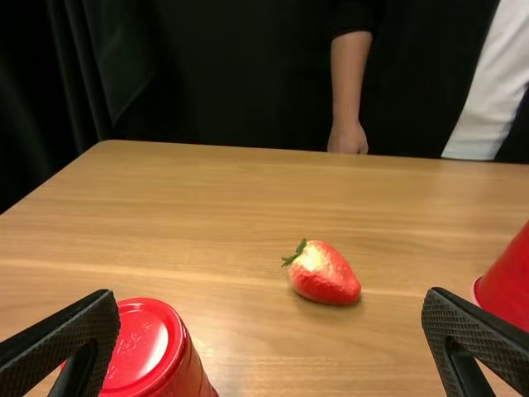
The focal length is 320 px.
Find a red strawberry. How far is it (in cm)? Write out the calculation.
Position in the image: (322, 276)
Edge pixels: (297, 248), (346, 304)
Apparent span = √((346 − 297)² + (304 − 248)²) = 74 px
True span ≈ 7.3 cm
Distance = focal length × true span ÷ apparent span = 320 × 7.3 ÷ 74 = 31.6 cm
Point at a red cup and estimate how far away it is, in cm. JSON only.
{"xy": [502, 289], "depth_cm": 31.0}
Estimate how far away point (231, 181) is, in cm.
53.4
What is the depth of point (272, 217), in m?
0.454
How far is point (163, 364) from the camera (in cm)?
16.1
